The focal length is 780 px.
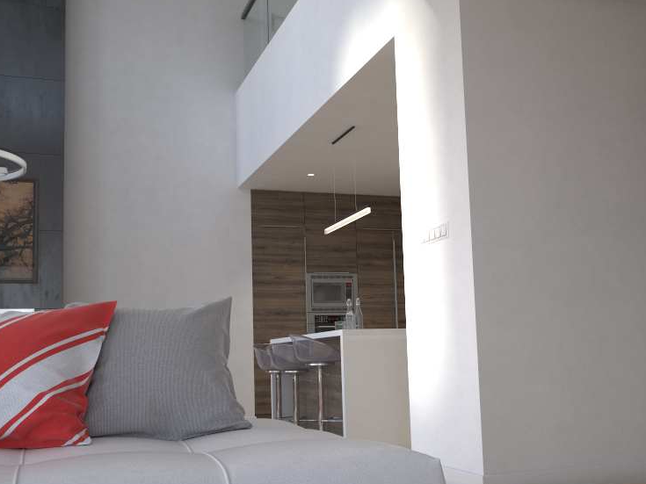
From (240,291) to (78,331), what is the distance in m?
5.98

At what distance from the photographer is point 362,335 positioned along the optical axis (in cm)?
529

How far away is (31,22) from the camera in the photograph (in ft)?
24.9

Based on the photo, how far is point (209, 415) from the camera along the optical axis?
224 centimetres

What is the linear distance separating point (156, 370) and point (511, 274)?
2.03m

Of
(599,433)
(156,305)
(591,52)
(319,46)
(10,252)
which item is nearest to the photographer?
(599,433)

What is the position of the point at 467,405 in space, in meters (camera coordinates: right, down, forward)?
(0.68, 0.77, 3.65)

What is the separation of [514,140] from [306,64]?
269 centimetres

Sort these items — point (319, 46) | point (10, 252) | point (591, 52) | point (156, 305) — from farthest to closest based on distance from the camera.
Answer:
point (156, 305)
point (10, 252)
point (319, 46)
point (591, 52)

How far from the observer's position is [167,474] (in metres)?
1.58

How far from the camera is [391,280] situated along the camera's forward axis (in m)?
8.77

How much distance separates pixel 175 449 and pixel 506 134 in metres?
2.45

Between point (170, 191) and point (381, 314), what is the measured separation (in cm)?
265

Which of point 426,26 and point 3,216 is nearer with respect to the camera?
point 426,26

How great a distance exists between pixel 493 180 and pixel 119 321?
6.84 ft

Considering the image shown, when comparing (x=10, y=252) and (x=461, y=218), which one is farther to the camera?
(x=10, y=252)

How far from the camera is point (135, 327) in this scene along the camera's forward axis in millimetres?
2312

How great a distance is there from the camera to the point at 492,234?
12.2 feet

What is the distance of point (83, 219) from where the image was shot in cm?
777

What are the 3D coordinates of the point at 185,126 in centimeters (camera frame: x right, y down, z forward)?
(-145, -122, 825)

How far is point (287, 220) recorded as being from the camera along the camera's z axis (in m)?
8.47

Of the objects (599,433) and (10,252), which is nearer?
(599,433)

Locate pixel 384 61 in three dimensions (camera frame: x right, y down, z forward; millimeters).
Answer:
(388, -1133, 4955)
